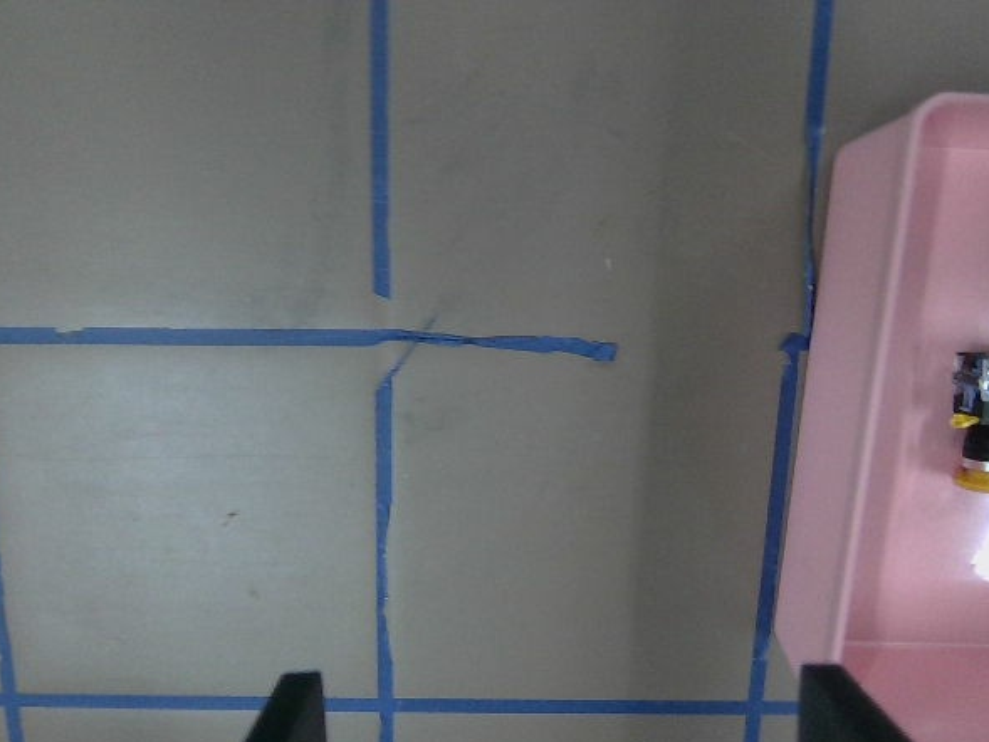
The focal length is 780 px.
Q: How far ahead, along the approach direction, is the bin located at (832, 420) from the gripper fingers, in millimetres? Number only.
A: 256
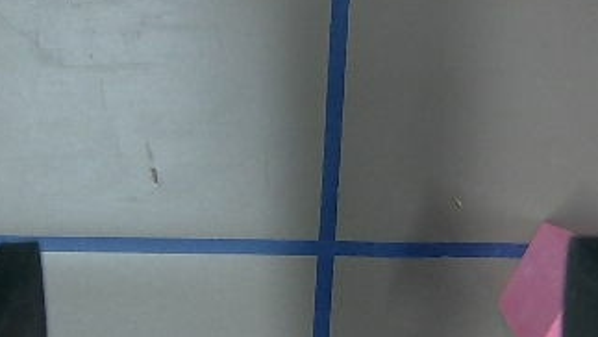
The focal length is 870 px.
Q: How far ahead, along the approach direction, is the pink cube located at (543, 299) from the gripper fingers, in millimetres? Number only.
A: 299
